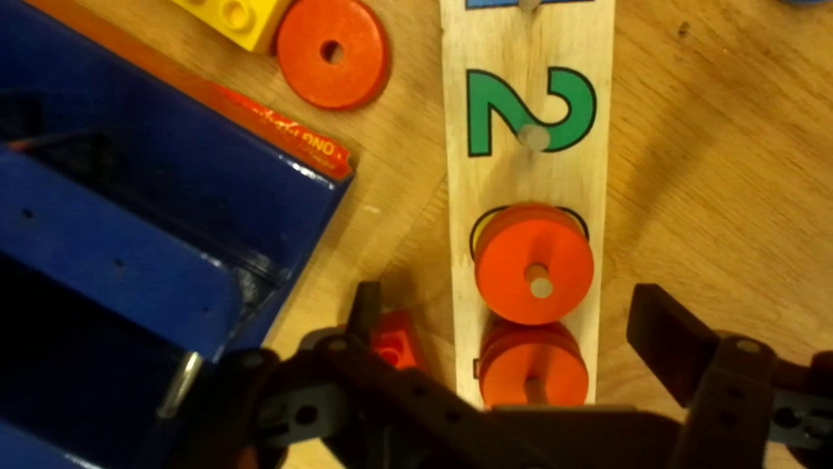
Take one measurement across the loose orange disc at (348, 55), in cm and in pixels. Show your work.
Physical size ≈ 3.7 cm
Opposite edges: (276, 55), (390, 55)
Apparent size = 390 - 276 = 114 px
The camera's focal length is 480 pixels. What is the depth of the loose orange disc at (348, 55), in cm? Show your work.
Depth = focal length * physical size / apparent size = 480 * 3.7 / 114 = 15.6 cm
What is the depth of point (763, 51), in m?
0.156
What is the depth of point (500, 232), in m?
0.147
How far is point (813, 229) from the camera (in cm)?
17.1
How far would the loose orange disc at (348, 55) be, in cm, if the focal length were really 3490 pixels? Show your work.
Depth = focal length * physical size / apparent size = 3490 * 3.7 / 114 = 113.3 cm
